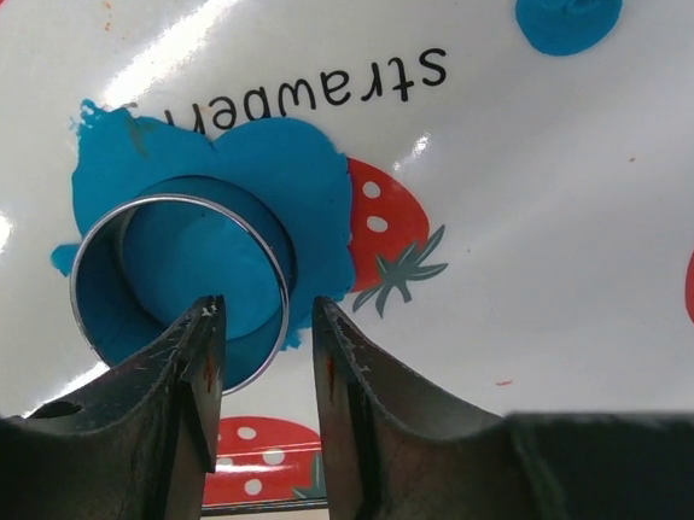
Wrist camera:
[request] Tell me the distance from the viewpoint to the blue dough seen at 567,13. Roughly is fine. Say it as you would aloud.
[reply] one hundred fifty millimetres
[request] gripper has to go left to reach the blue dough seen at 567,13?
[reply] no
